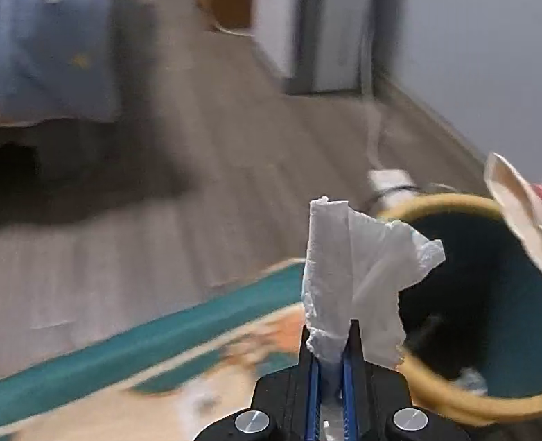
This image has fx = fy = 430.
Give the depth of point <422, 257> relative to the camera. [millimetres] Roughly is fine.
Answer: around 123 millimetres
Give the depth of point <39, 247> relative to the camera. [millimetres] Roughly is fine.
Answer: around 738 millimetres
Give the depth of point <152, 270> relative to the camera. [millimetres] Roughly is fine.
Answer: around 705 millimetres
